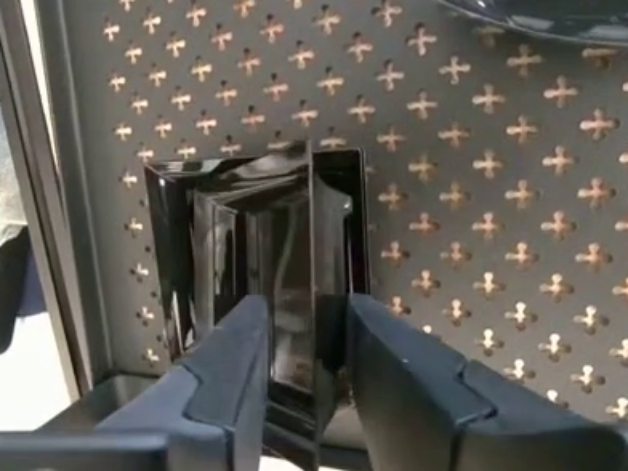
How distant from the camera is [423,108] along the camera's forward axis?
137mm

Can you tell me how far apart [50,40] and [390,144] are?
0.388 ft

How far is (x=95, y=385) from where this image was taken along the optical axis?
186 mm

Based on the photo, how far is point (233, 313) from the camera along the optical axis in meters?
0.095

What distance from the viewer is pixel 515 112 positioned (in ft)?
0.428

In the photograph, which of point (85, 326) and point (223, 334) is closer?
point (223, 334)

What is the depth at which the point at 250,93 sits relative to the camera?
15.1 centimetres

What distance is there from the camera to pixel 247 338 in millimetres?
82

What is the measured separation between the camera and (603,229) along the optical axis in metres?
0.130

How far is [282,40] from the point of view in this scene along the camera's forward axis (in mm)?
145

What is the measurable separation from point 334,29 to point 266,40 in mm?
20

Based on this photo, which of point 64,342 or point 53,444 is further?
point 64,342

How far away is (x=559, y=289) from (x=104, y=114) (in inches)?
5.72

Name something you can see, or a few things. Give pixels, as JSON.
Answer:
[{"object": "square plate", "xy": [257, 245]}]

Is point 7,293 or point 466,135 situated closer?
point 466,135

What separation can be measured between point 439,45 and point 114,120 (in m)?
0.104

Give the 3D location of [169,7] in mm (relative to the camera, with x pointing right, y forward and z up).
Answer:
(-44, 153, 69)

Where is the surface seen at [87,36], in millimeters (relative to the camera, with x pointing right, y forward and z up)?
(-74, 164, 65)
